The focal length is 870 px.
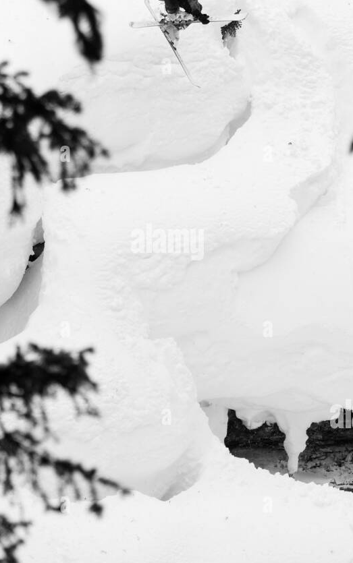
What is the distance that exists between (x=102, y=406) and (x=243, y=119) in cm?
689

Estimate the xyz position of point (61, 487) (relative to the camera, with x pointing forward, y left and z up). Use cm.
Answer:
(404, 53, -95)

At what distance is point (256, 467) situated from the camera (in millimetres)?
15279

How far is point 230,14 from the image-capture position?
17.4m

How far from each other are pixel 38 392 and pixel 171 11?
12.0 meters

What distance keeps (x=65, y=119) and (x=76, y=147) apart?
40.1ft

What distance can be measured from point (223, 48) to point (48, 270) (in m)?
5.85

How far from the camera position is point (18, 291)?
15.6m

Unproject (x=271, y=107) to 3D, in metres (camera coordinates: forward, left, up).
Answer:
(17.16, -1.87, 3.42)

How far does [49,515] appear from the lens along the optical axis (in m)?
12.4

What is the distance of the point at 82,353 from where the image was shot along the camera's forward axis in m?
4.46

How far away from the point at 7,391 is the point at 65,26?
1414cm

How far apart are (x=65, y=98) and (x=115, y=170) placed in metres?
12.1

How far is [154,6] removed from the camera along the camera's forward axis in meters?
16.4

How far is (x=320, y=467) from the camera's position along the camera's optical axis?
1675 cm

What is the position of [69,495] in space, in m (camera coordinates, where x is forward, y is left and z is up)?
(13.33, 1.64, -3.27)

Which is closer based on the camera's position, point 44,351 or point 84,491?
point 44,351

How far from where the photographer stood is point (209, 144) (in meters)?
16.9

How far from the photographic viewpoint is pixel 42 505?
1248cm
